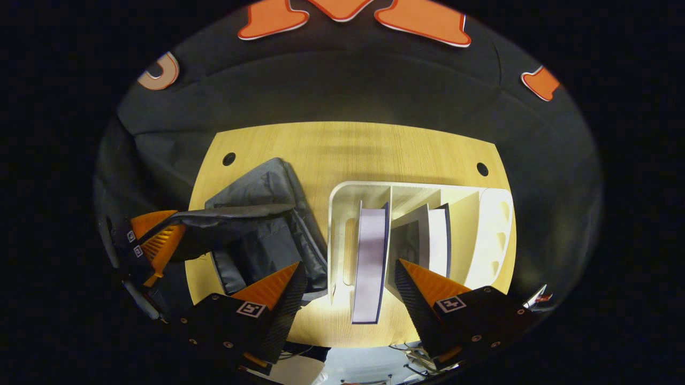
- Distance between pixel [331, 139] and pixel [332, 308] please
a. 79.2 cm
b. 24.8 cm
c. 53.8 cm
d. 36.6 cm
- c
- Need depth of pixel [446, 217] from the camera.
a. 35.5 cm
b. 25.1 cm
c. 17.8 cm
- c
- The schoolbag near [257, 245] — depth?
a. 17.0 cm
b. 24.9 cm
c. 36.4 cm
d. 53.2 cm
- c
